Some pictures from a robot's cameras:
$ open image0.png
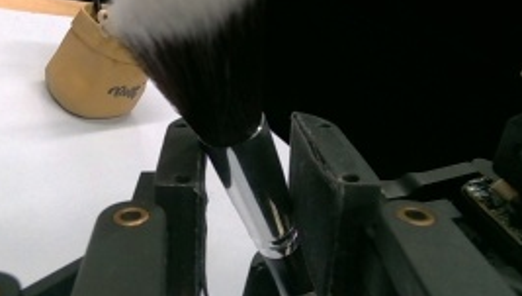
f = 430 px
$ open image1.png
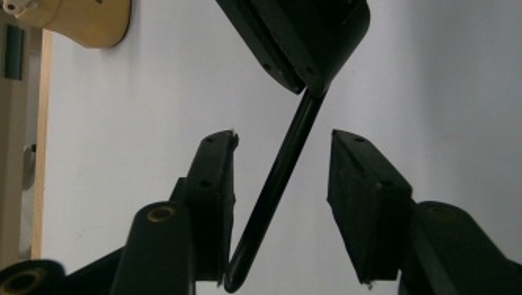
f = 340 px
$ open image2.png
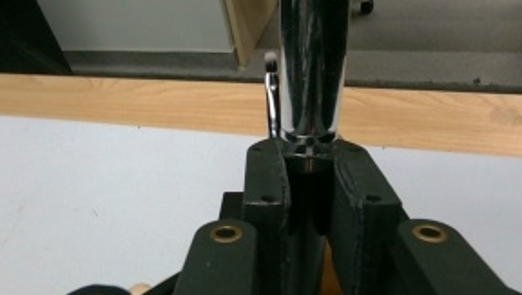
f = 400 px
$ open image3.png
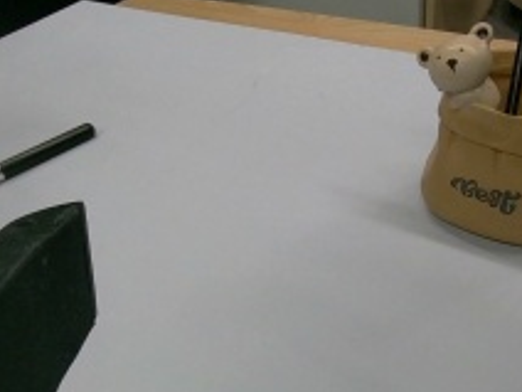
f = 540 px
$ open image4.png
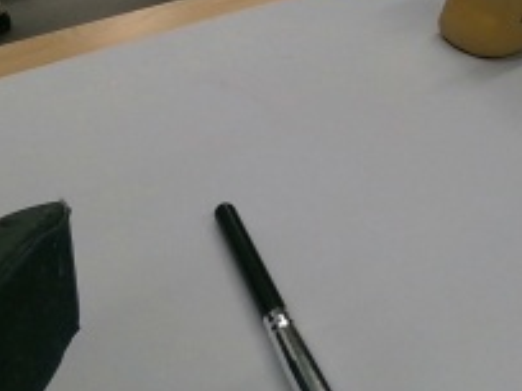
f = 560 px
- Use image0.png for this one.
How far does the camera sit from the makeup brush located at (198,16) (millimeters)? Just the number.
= 65
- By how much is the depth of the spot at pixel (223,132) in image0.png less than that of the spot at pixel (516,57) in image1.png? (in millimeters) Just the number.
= 51
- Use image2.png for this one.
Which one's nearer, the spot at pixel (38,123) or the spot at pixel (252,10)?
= spot at pixel (38,123)
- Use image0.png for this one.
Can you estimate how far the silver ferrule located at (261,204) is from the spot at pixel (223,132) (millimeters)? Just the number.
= 23
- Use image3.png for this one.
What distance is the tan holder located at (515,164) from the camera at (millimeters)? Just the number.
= 236
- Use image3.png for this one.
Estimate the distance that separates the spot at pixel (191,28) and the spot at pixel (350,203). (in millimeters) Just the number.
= 335
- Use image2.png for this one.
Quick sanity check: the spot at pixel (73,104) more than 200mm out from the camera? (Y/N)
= Y
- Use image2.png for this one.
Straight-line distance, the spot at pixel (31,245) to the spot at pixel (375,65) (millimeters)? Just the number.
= 1366
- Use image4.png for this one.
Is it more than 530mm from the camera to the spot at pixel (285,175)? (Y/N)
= N
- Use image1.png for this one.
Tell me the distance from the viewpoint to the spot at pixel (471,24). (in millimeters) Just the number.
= 142
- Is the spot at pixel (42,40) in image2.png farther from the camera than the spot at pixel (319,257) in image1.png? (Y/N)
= Y
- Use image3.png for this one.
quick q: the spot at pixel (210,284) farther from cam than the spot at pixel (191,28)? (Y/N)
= N
